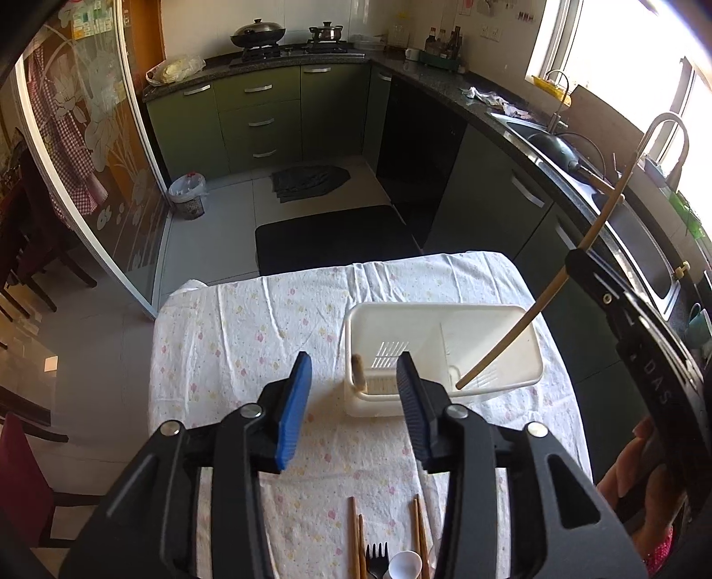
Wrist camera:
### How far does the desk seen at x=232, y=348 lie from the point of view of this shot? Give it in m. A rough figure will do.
0.32 meters

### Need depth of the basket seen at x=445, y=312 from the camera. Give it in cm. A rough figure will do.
19 centimeters

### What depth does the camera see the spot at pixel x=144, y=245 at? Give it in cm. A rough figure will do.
104 centimeters

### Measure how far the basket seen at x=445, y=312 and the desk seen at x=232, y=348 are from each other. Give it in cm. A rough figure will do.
26 centimeters

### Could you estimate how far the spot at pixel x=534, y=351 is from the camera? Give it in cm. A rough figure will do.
17 centimeters

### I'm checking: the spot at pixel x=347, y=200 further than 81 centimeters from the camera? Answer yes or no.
Yes

